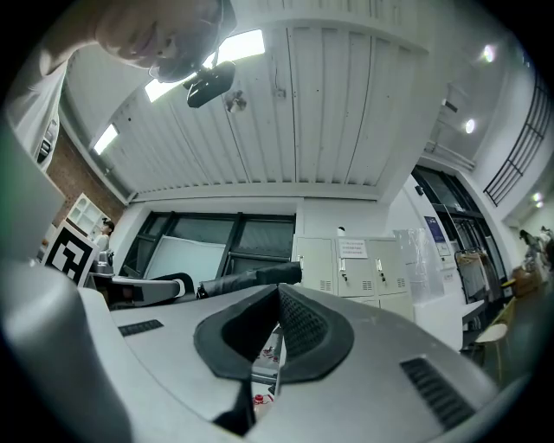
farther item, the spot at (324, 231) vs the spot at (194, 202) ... the spot at (194, 202)
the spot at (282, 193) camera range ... 1.85 metres
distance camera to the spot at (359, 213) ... 1.58 metres
